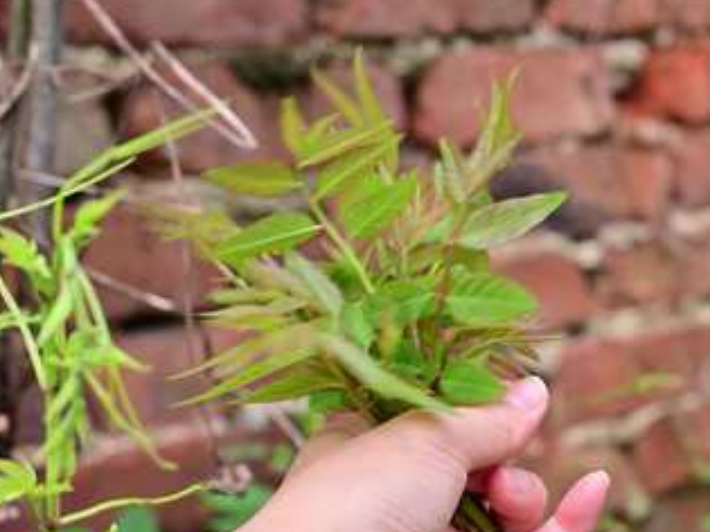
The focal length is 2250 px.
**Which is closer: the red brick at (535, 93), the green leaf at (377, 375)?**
green leaf

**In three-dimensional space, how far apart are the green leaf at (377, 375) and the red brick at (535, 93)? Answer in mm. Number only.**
1204

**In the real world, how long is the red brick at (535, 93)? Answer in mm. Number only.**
197

